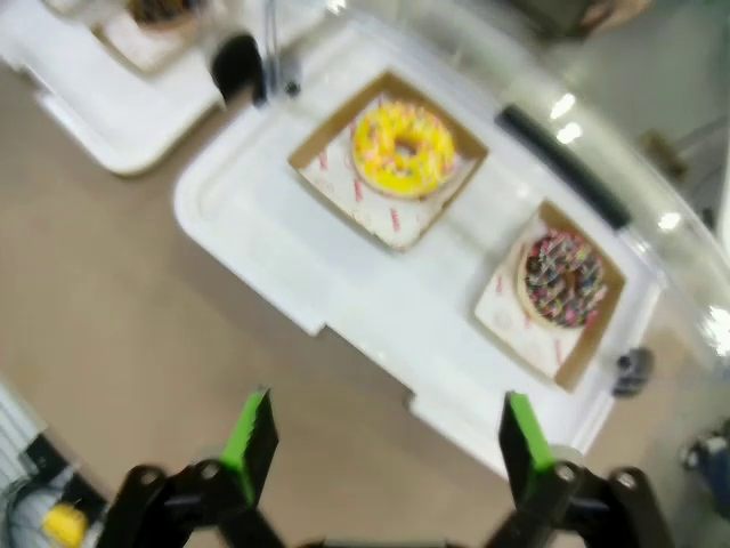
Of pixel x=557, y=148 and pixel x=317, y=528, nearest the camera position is pixel x=557, y=148.
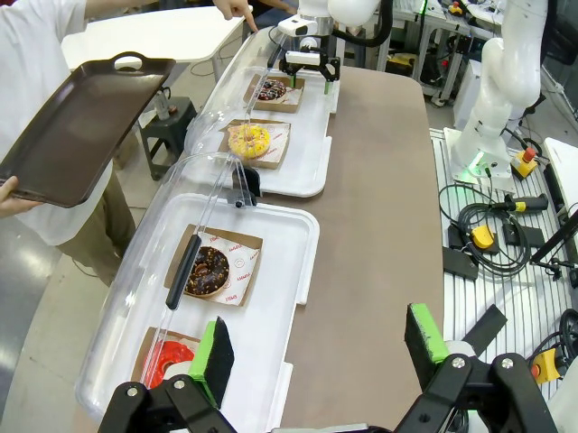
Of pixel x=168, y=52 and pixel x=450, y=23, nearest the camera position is pixel x=168, y=52.
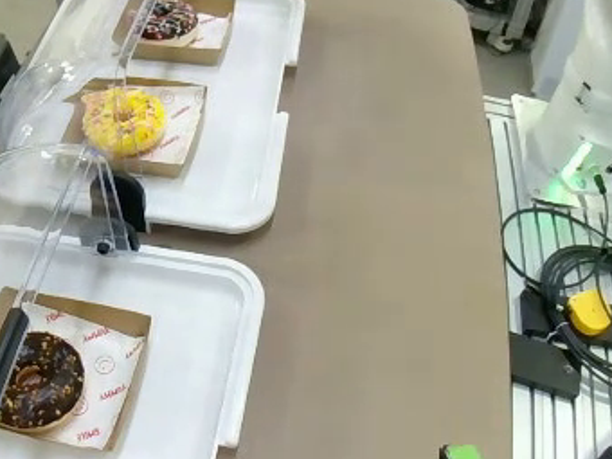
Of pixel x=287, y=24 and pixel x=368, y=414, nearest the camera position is pixel x=368, y=414.
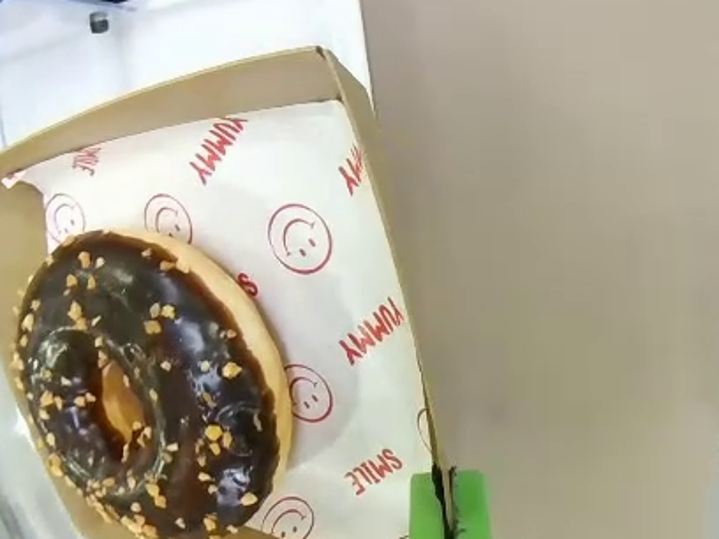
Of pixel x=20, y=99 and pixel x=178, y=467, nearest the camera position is pixel x=178, y=467.
